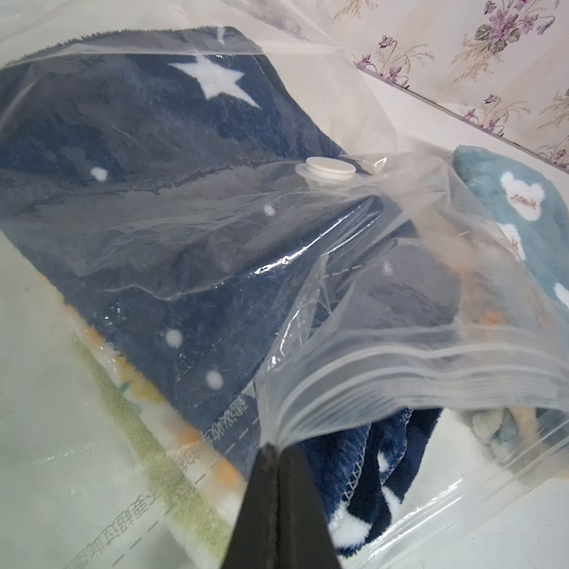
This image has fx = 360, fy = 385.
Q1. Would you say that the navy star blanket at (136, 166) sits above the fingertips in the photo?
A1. Yes

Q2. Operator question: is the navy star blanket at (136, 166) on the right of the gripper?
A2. No

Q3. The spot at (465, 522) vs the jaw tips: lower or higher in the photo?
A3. Lower

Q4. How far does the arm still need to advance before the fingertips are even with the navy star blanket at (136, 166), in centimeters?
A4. Approximately 16.8cm

